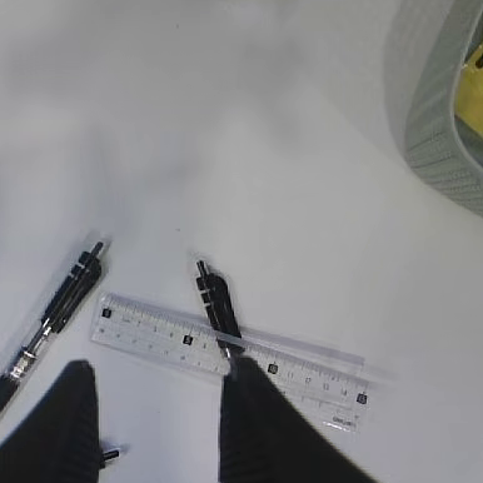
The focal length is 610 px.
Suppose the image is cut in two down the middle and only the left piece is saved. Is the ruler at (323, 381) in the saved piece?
no
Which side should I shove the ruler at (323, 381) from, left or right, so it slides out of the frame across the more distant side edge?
right
